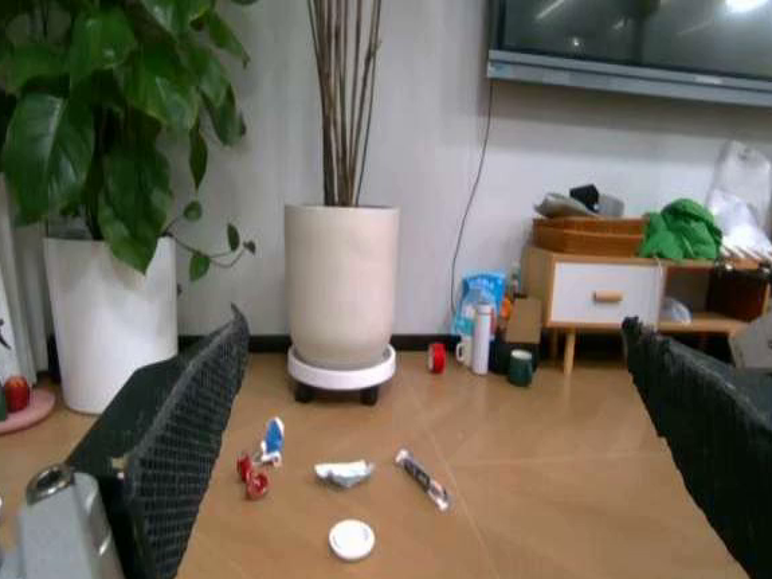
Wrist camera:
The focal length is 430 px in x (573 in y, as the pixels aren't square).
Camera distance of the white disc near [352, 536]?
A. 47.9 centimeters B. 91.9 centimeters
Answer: B
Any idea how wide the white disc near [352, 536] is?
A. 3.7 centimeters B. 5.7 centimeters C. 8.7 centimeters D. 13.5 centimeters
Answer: C
